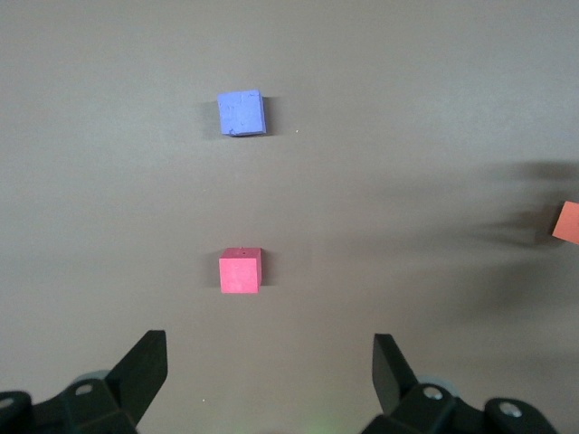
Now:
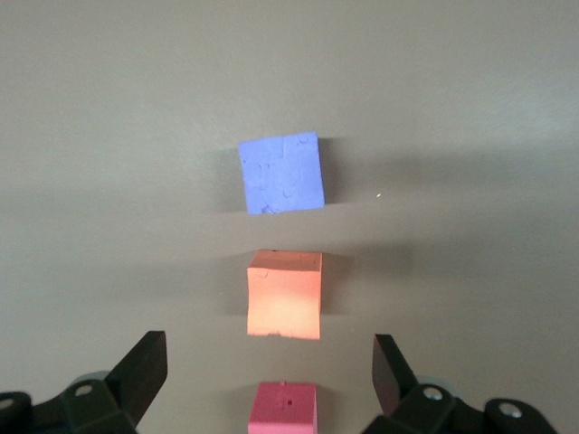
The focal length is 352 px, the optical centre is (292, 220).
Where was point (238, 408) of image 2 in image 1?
[213, 265]
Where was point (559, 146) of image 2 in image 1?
[394, 105]
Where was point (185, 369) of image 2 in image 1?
[181, 239]
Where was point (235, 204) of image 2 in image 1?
[214, 135]
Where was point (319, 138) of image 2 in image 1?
[263, 97]
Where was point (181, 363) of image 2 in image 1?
[178, 235]
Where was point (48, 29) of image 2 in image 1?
[103, 25]
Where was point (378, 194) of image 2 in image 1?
[296, 130]
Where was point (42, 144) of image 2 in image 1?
[95, 95]
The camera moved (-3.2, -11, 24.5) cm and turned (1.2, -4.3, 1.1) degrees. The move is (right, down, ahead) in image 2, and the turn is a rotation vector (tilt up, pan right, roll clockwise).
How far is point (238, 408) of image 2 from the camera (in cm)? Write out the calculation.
In image 1: (213, 265)
Lens distortion: small
With the camera's turn undone = (213, 265) rotated by (-1.2, 4.3, -1.1) degrees = (241, 273)
Parallax in y = 273 - 408 = -135 px
Pixels from centre = 273 - 220 = 53 px
Depth = (focal length * move down - pixels from centre * move ahead) / parallax = (352 * (-11) - 53 * 24.5) / (-135) = (-3872 - 1298.5) / (-135) = -5170.5 / (-135) = 38.3 cm
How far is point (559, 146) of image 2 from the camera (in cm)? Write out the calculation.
In image 1: (394, 105)
Lens distortion: small
With the camera's turn undone = (394, 105) rotated by (-1.2, 4.3, -1.1) degrees = (420, 108)
Parallax in x = 420 - 559 = -139 px
Pixels from centre = 420 - 292 = 128 px
Depth = (focal length * move right - pixels from centre * move ahead) / parallax = (352 * (-3.2) - 128 * 24.5) / (-139) = (-1126.4 - 3136) / (-139) = -4262.4 / (-139) = 30.7 cm
